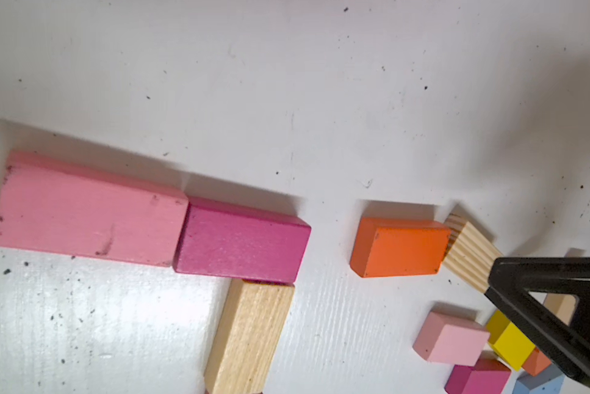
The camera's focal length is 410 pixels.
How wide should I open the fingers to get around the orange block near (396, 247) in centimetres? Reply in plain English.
My estimate is 3.1cm.

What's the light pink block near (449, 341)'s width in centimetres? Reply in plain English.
3.3cm, roughly.

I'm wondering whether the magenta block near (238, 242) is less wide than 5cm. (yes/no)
yes

